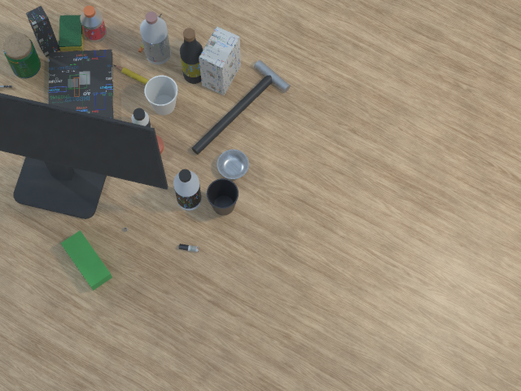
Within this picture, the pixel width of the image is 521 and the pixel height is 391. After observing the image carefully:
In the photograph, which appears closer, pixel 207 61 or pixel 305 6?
pixel 207 61

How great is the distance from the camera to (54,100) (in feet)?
9.466

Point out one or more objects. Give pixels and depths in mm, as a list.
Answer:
- block [86,260]: 2718 mm
- sponge [71,32]: 2938 mm

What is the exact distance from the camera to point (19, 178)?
2.819 meters

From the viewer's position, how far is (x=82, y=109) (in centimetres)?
287.7

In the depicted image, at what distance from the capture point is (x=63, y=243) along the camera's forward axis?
8.965ft

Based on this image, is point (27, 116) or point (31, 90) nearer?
point (27, 116)

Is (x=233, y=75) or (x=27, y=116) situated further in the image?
(x=233, y=75)

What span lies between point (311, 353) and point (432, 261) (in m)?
0.391

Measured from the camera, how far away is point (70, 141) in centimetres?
250.3

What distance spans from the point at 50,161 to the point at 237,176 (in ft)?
1.576

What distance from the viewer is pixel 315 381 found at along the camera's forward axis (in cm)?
265.4

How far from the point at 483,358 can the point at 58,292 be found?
1.073 metres

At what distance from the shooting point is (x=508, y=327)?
106.30 inches

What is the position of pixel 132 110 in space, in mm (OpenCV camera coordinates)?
(-342, -227, 2895)

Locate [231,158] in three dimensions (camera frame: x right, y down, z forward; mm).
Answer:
(-76, -97, 2843)

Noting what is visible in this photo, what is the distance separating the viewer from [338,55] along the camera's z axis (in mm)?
2949

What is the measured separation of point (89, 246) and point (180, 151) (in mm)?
351
